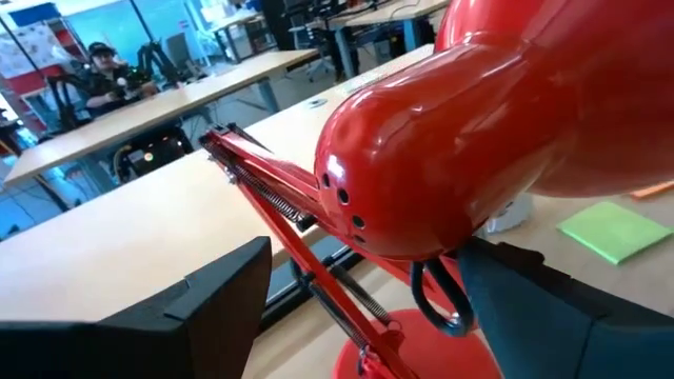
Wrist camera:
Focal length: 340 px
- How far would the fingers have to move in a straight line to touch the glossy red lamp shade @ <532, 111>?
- 6.1 cm
